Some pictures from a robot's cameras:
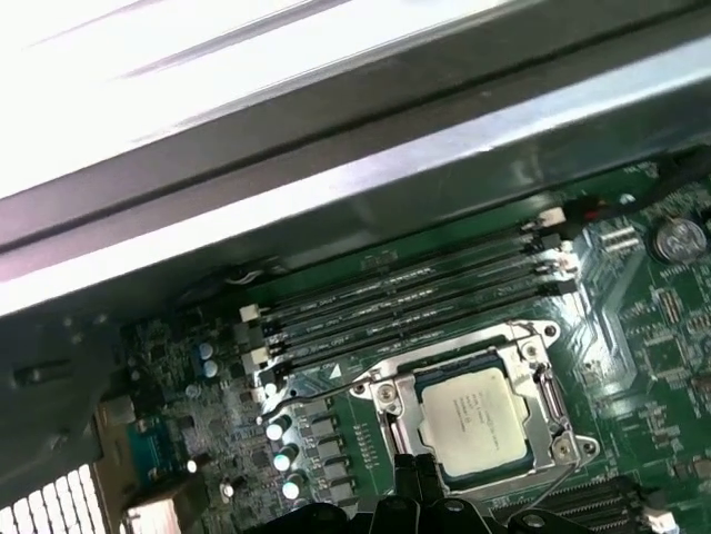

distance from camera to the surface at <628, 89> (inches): 2.5
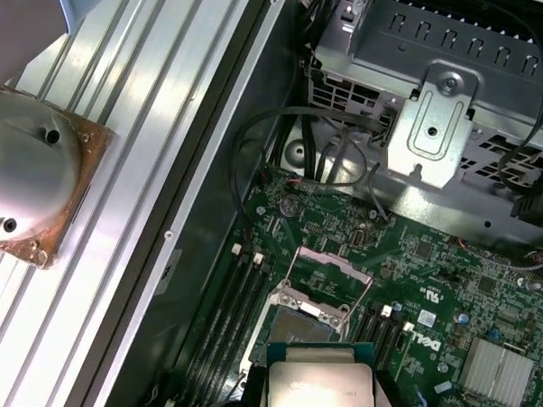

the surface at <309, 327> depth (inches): 12.0
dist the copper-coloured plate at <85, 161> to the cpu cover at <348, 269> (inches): 11.1
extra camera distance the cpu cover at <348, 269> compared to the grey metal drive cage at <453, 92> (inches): 2.5
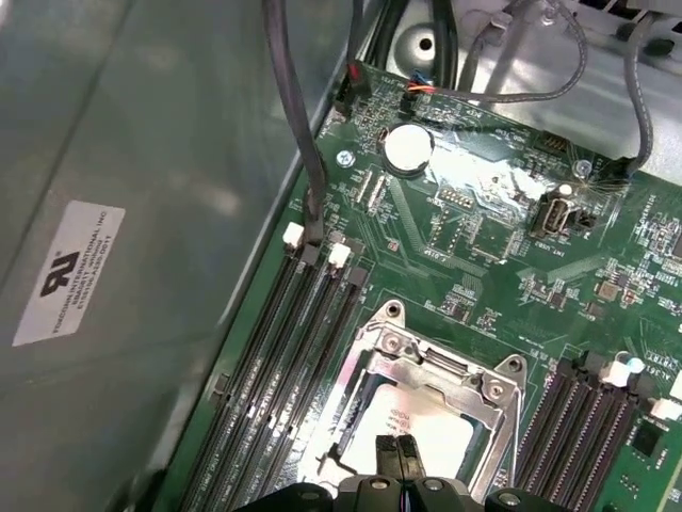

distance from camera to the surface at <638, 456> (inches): 6.2
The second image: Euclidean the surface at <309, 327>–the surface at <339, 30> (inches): 9.3
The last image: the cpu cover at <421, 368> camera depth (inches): 6.9
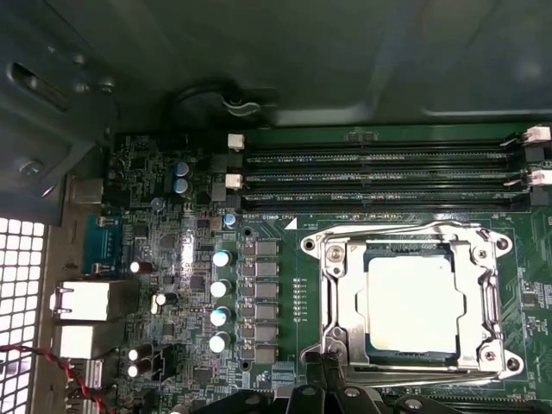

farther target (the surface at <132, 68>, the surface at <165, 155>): surface at <165, 155>
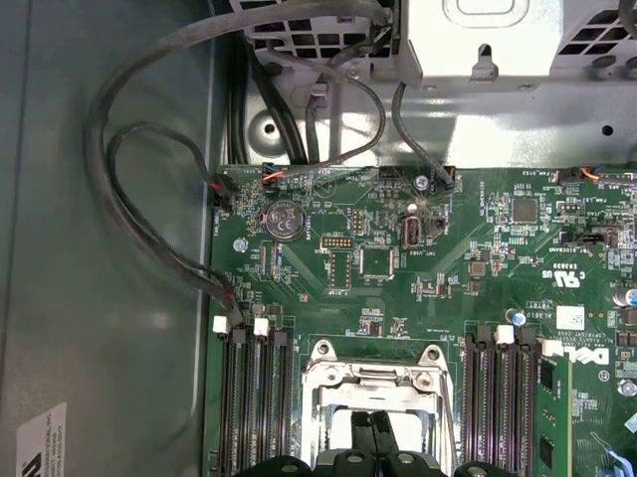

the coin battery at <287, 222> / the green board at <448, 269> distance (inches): 3.4
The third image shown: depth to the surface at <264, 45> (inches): 4.7
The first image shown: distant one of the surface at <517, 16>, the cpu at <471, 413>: cpu at <471, 413>
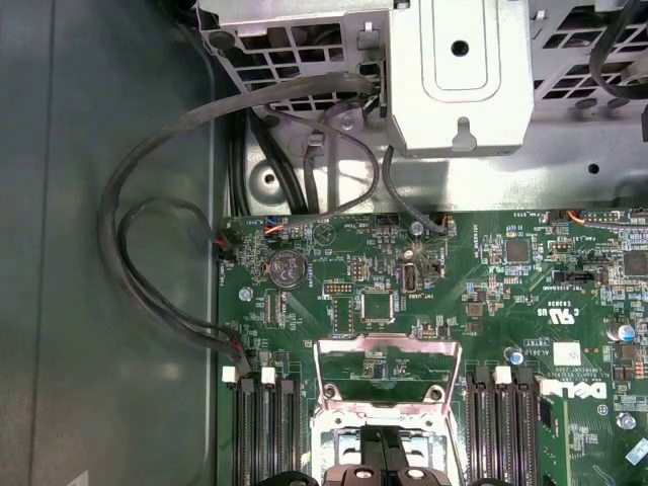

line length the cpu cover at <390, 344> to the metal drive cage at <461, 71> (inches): 5.3
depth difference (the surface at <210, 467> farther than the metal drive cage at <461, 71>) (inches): 3.0
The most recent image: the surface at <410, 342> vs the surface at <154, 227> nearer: surface at <154, 227>
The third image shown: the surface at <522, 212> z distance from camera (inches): 7.1
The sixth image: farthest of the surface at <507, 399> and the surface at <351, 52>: surface at <507, 399>
